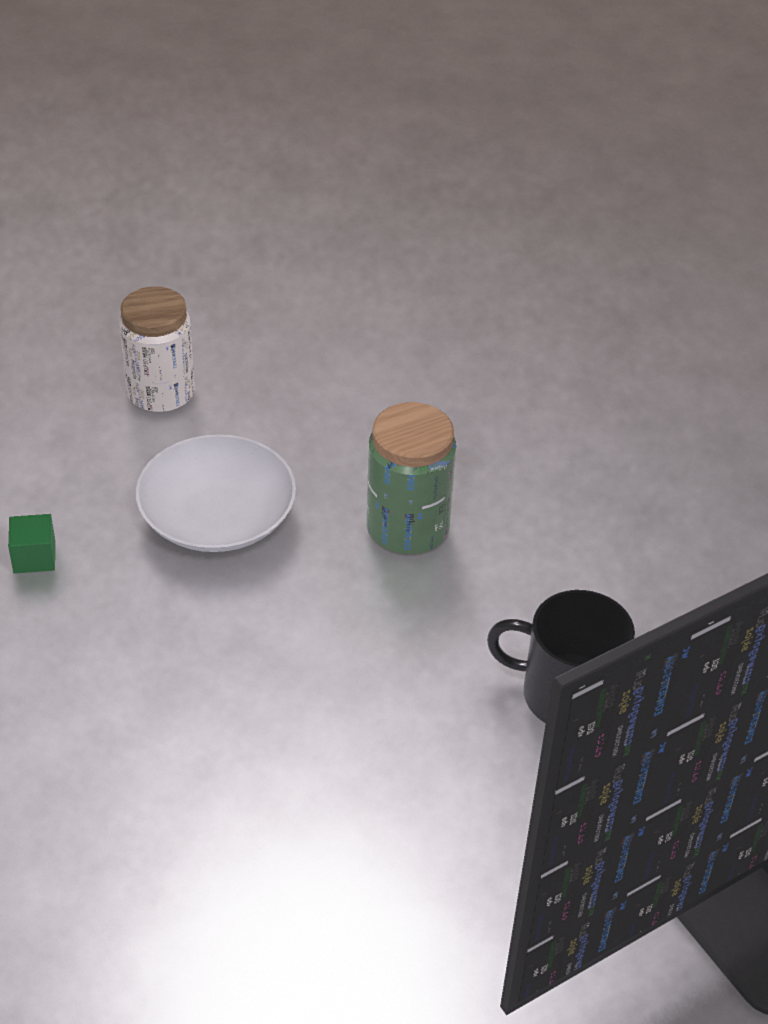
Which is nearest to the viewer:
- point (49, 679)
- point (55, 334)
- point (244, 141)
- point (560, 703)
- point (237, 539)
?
point (560, 703)

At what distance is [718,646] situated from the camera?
984mm

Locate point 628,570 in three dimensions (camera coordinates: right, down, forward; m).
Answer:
(0.228, 0.055, 1.574)

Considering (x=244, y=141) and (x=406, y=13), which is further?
(x=406, y=13)

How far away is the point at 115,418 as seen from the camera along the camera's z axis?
169.8 cm

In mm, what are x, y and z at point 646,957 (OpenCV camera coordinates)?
(201, 342, 1295)

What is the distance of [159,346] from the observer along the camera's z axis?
1637 millimetres

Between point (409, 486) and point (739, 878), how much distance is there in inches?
18.01

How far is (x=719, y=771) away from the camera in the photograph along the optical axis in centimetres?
110.4

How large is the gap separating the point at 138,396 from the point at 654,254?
2.037 ft

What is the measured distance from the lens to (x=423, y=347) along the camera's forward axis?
178.8 centimetres

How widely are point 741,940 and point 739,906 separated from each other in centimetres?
3.0

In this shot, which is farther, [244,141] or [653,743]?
[244,141]

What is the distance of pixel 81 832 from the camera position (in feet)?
4.456

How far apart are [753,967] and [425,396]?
0.691 m

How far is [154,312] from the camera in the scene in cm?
163.7

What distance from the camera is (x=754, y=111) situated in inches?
83.66

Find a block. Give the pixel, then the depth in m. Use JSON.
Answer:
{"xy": [31, 543], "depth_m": 1.524}
